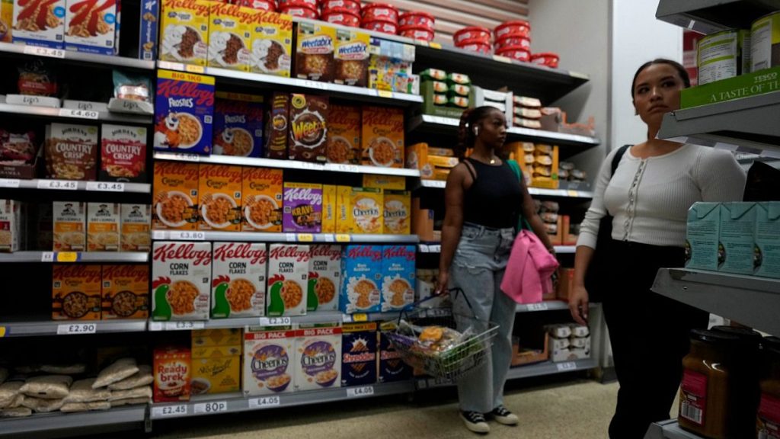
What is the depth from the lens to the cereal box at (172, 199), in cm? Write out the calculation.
Edges: (175, 161), (175, 229)
True span across the view ≈ 38.5 cm
Span in the image = 229 − 161 = 68 px
Focal length ≈ 480 px
Distance = focal length × true span ÷ span in the image = 480 × 38.5 ÷ 68 = 271.8 cm
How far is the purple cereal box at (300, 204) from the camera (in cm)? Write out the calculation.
Edges: (302, 183), (302, 232)
True span across the view ≈ 31.2 cm
Span in the image = 232 − 183 = 49 px
Distance = focal length × true span ÷ span in the image = 480 × 31.2 ÷ 49 = 305.6 cm
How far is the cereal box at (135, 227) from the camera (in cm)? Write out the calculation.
Edges: (134, 203), (134, 251)
True span across the view ≈ 26.7 cm
Span in the image = 251 − 203 = 48 px
Distance = focal length × true span ÷ span in the image = 480 × 26.7 ÷ 48 = 267.0 cm
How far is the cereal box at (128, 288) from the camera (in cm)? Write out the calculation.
Edges: (125, 264), (125, 319)
True span across the view ≈ 30.9 cm
Span in the image = 319 − 264 = 55 px
Distance = focal length × true span ÷ span in the image = 480 × 30.9 ÷ 55 = 269.7 cm
